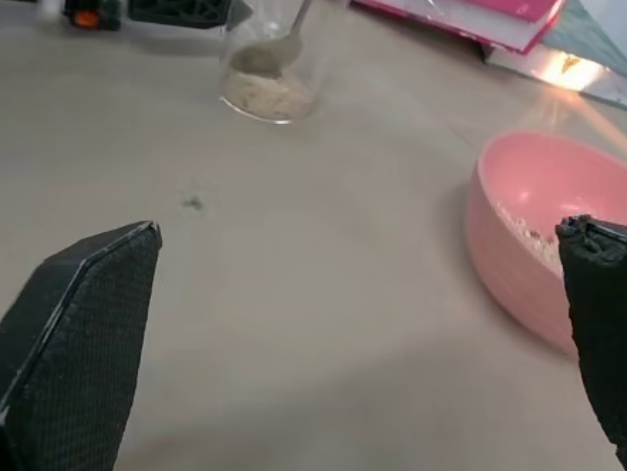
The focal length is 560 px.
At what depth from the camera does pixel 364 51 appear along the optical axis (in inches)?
17.28

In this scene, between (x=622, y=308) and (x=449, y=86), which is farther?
(x=449, y=86)

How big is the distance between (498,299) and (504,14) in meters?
0.270

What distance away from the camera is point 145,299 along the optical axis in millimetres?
94

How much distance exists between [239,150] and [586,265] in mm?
229

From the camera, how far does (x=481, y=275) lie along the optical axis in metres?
0.265

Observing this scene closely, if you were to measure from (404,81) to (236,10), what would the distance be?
0.546ft

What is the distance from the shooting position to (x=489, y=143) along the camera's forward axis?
0.274m

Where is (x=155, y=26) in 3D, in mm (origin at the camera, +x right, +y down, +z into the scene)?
(-105, -139, 361)

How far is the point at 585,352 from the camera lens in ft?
0.299

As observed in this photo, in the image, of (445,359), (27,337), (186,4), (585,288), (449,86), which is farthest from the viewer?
(449,86)

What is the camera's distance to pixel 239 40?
0.304m

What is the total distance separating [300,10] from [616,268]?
242mm

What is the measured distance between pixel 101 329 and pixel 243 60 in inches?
10.15

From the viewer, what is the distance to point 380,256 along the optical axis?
268mm

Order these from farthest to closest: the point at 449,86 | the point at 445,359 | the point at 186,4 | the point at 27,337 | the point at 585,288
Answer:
the point at 449,86 > the point at 186,4 > the point at 445,359 > the point at 585,288 > the point at 27,337

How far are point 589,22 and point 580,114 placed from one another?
214 mm

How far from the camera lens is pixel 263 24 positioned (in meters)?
0.292

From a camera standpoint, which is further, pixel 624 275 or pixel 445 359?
pixel 445 359

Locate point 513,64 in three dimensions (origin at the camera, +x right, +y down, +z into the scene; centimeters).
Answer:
(18.1, -15.3, 49.2)

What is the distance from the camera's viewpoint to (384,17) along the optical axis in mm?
503

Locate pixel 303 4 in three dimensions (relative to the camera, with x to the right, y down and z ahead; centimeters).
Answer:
(-0.5, -11.9, 28.1)

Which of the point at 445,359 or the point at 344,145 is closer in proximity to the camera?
the point at 445,359
